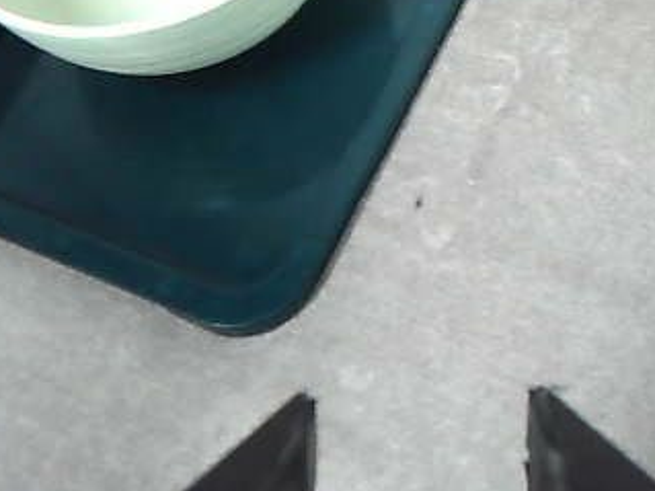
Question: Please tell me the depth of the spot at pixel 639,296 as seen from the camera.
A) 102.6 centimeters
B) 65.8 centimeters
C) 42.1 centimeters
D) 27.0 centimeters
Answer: D

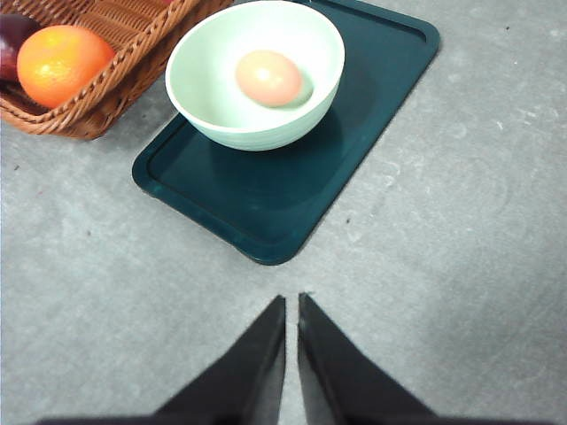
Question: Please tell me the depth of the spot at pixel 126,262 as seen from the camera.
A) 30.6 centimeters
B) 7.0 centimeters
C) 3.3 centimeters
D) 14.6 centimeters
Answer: A

